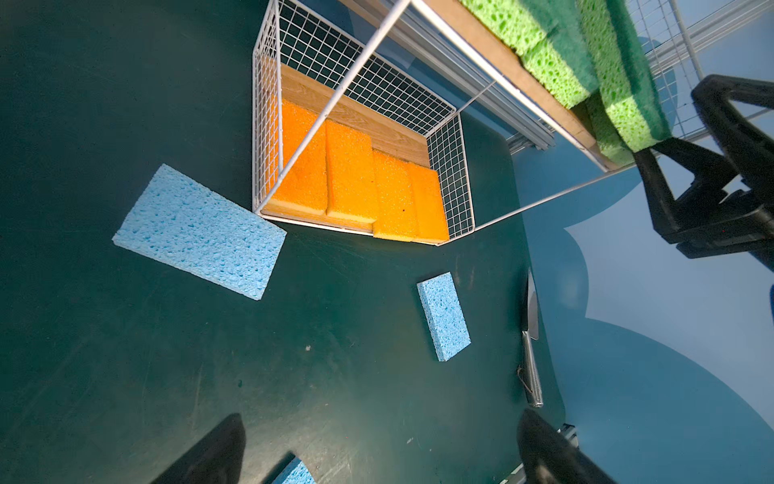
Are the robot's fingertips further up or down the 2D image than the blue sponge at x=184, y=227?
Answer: down
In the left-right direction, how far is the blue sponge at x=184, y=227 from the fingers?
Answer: left 0.174 meters
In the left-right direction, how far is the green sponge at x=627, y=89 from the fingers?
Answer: right 0.149 meters
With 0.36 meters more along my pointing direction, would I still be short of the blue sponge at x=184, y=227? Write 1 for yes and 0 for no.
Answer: 0
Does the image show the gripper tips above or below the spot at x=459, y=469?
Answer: above
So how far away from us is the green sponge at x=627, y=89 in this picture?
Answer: 0.165 meters
